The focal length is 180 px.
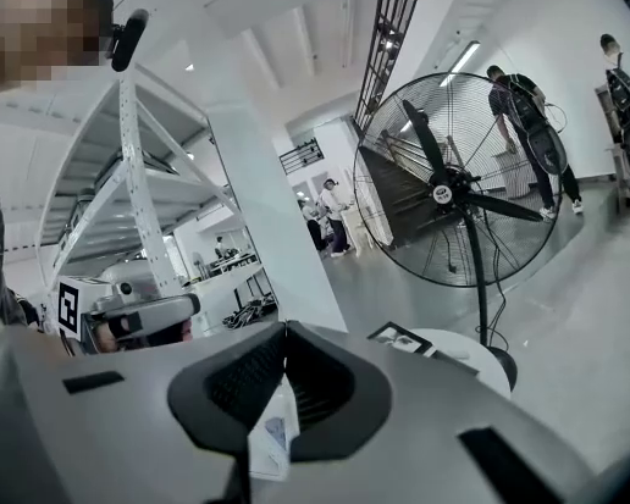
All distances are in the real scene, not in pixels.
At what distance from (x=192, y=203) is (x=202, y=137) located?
411 mm

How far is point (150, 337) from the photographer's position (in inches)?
5.74

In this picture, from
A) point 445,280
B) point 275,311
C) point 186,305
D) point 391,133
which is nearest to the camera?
point 186,305

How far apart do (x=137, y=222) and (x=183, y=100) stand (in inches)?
28.59

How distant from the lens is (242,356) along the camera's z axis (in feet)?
0.21

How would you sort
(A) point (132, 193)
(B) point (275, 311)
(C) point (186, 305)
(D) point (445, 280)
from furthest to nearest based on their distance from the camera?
(B) point (275, 311) > (D) point (445, 280) > (A) point (132, 193) > (C) point (186, 305)

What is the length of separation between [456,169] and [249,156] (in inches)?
31.63

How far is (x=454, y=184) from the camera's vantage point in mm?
540

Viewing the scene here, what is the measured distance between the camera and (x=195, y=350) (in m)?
0.06

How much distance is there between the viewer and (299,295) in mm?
822

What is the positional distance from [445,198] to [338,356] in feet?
2.16

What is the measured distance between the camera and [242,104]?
0.67 m

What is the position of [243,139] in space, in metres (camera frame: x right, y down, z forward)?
(-0.311, -0.499, 0.692)

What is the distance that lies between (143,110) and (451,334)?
114.6 centimetres

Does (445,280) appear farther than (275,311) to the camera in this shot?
No

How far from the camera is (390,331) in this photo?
1.654 ft

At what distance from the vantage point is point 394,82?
244.3cm

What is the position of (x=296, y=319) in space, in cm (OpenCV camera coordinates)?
(-8.3, 31.1, 83.4)

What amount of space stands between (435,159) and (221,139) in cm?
87.9

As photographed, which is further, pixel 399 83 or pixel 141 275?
pixel 399 83

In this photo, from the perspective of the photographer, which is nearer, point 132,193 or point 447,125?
point 132,193

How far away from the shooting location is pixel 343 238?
142.17 inches

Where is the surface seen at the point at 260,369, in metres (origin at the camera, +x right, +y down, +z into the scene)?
(-0.024, 0.055, 0.077)
